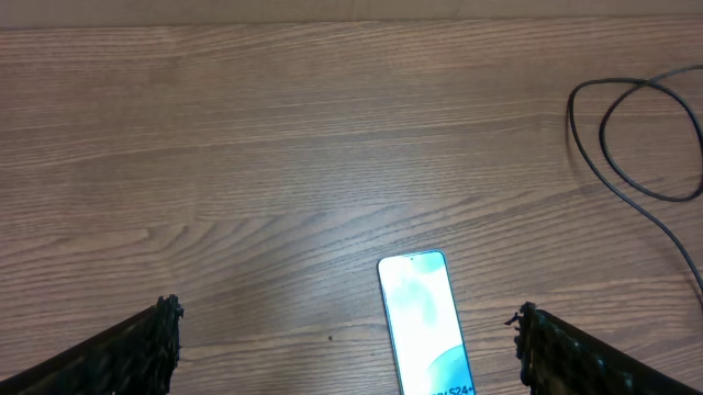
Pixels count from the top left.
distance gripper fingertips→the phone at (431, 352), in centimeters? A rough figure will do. 31 cm.
